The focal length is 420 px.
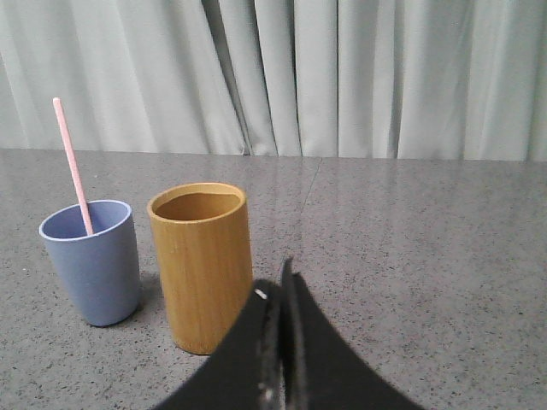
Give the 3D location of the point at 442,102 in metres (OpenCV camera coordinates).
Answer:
(0.297, -0.160, 0.735)

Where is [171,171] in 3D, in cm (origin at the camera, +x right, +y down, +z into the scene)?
(-18.6, -4.5, 78.9)

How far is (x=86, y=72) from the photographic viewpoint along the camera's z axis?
0.872 metres

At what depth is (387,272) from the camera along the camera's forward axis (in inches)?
18.17

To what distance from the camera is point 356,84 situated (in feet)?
2.439

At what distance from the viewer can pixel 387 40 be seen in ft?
2.340

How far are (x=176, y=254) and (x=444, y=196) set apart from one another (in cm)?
44.7

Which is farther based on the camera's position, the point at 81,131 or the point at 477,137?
the point at 81,131

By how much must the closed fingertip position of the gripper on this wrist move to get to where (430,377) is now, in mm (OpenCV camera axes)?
(122, 111, 217)

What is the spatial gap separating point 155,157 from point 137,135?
0.251 ft

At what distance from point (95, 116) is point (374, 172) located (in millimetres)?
597

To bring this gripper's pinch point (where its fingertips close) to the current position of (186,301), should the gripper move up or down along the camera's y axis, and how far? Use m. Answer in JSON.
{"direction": "down", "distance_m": 0.055}

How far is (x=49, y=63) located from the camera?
0.861 meters

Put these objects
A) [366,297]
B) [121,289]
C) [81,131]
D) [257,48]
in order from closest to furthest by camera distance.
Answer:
[121,289] → [366,297] → [257,48] → [81,131]

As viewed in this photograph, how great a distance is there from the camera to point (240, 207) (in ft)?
1.114

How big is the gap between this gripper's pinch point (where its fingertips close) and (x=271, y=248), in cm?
40.7

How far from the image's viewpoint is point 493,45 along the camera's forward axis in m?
0.677

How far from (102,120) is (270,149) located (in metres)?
0.374

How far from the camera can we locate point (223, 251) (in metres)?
0.332

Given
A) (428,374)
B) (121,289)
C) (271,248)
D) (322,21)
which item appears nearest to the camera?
(428,374)

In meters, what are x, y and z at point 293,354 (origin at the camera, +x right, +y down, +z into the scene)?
(0.004, 0.030, 0.080)

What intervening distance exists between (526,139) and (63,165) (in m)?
0.862

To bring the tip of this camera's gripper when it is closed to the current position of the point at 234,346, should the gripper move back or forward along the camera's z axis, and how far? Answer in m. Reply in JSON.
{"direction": "back", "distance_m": 0.037}

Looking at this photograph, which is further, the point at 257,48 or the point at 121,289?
the point at 257,48

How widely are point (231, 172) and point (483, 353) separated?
1.672ft

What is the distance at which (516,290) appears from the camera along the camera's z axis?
42.2cm

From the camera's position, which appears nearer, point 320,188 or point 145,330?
point 145,330
